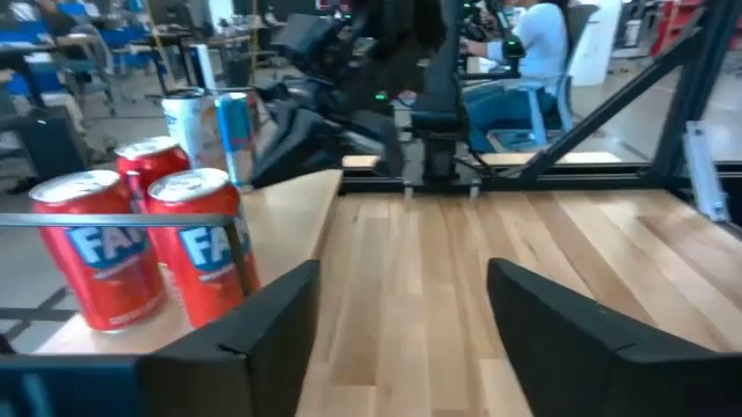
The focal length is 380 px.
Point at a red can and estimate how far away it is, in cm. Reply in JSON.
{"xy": [104, 256], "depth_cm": 28.0}
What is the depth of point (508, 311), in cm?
9.3
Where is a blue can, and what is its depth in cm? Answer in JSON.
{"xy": [233, 115], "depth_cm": 46.7}
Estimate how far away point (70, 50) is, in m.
4.01
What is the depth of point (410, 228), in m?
0.53
